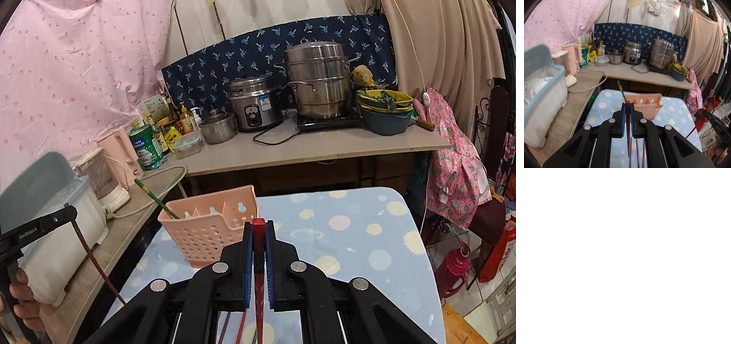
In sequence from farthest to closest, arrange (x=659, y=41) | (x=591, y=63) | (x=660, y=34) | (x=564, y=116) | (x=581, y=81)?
(x=660, y=34), (x=591, y=63), (x=659, y=41), (x=581, y=81), (x=564, y=116)

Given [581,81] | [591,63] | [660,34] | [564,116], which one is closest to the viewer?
[564,116]

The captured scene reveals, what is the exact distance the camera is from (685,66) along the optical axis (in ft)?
3.313

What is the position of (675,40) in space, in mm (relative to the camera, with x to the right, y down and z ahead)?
(727, -662, 938)

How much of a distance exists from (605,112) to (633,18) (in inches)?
49.19

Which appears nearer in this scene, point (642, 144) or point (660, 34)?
point (642, 144)

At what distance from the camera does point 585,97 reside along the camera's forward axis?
1.278 feet

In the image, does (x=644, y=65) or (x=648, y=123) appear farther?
(x=644, y=65)

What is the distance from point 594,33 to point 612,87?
865 millimetres

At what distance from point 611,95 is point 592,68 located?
39.4 cm

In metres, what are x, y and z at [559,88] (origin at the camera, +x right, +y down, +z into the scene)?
(-0.279, 0.018, 0.240)

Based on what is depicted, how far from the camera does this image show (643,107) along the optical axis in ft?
1.028

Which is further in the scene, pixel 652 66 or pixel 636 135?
pixel 652 66

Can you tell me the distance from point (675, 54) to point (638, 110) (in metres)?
0.945

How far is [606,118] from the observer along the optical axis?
37.5 cm

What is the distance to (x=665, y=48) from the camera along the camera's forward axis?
0.703 meters

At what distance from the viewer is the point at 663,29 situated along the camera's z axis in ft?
3.143

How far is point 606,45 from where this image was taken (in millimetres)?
1098

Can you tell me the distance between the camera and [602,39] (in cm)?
103.1

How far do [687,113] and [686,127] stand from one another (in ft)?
0.469

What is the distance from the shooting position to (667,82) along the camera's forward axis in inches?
28.32

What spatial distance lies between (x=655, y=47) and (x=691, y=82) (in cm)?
66.7

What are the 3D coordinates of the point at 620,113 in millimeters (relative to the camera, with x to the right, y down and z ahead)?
(-9, 36, 94)
